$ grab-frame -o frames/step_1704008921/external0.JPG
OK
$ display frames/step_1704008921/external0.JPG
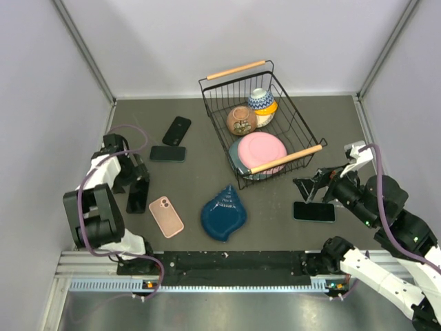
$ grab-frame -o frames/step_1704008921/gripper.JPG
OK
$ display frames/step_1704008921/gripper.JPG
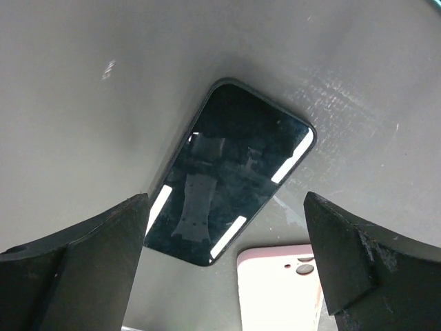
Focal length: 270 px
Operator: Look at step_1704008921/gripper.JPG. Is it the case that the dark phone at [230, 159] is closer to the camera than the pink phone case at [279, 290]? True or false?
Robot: true
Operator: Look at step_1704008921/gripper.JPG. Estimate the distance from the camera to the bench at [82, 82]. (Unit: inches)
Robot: 6.0 in
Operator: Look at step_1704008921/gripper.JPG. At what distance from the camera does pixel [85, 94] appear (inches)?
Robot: 6.2 in
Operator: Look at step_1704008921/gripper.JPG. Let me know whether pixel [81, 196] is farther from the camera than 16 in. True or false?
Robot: false
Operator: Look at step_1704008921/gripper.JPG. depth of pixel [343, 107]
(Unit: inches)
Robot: 6.3 in
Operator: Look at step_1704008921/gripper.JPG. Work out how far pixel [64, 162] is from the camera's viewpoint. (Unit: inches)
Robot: 7.1 in
